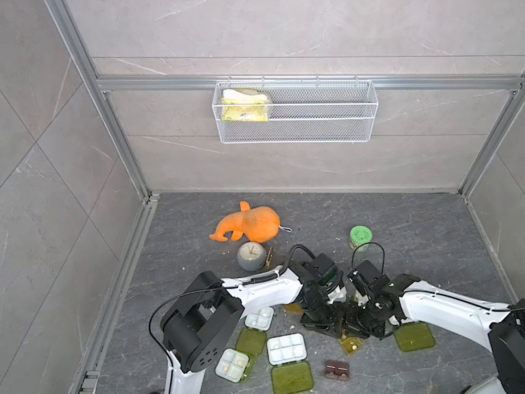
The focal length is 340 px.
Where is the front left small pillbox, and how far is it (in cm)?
(231, 363), 83.3 cm
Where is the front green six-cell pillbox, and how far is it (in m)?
(292, 373), 0.835 m
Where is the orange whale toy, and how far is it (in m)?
(262, 223), 1.030 m
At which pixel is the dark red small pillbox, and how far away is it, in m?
(335, 369), 0.837 m
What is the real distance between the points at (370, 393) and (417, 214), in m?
0.621
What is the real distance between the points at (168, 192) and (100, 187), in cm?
26.5
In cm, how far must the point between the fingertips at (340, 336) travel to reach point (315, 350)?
7.8
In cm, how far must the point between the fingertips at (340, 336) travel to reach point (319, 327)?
8.8
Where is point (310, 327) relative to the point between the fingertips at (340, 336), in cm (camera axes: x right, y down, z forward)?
-7.7, -3.4, -4.1
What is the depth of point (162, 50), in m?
0.876
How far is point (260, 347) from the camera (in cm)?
86.4
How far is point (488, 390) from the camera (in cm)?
55.0
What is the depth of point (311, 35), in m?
0.851
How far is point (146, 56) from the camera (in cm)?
89.3
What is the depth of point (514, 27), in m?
0.845
